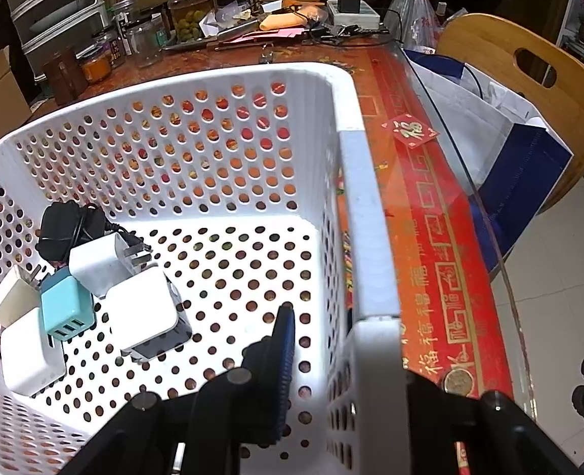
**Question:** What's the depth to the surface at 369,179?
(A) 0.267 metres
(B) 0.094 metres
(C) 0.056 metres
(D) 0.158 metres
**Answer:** B

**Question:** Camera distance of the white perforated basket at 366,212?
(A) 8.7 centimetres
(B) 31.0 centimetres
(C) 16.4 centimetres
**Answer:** A

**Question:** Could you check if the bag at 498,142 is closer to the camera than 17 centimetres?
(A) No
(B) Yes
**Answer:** A

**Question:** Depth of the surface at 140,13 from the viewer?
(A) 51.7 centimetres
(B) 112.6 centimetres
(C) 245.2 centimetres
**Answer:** A

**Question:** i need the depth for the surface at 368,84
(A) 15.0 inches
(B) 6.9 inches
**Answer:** A

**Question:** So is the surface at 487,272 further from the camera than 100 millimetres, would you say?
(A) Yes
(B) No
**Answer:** A

